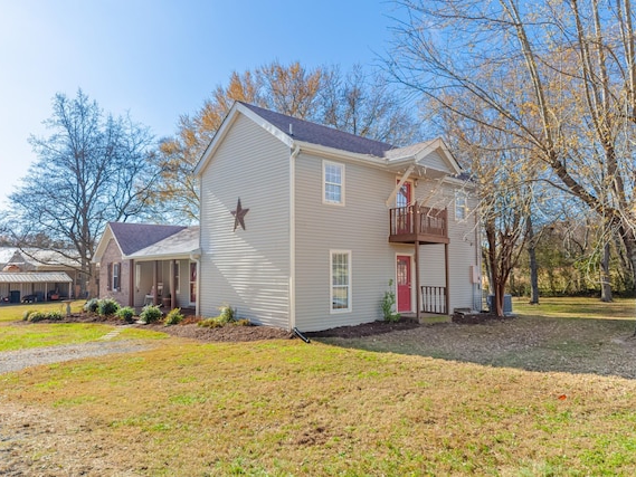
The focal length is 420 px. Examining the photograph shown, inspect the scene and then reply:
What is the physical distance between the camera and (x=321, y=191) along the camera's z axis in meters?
11.8

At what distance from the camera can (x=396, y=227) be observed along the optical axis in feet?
44.1

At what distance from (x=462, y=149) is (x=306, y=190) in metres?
7.69

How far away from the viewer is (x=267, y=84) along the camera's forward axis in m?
25.0

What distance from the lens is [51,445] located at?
4.08 m

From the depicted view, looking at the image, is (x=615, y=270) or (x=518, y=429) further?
(x=615, y=270)

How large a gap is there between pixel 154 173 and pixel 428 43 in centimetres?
2251

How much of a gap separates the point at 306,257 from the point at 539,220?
31.7 feet

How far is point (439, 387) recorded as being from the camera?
6068 mm

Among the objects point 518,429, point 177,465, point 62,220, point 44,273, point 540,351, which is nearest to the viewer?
point 177,465

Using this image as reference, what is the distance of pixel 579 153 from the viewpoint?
8.11 metres

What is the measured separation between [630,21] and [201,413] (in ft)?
31.5

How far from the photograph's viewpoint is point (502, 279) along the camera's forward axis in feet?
52.7

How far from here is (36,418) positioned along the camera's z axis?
4917 mm

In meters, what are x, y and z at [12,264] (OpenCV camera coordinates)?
(-23.76, 2.00, 31.70)

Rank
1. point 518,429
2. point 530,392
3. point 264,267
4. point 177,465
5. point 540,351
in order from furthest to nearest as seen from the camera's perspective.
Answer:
point 264,267
point 540,351
point 530,392
point 518,429
point 177,465

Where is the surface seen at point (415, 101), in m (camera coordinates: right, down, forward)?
(2.02, -2.86, 8.69)

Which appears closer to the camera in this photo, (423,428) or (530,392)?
(423,428)

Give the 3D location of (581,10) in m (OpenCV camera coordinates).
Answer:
(4.91, -4.25, 7.87)

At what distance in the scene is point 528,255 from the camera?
27.7 metres

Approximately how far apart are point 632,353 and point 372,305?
20.8 feet

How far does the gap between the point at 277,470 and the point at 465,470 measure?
63.5 inches

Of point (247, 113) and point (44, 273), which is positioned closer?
point (247, 113)
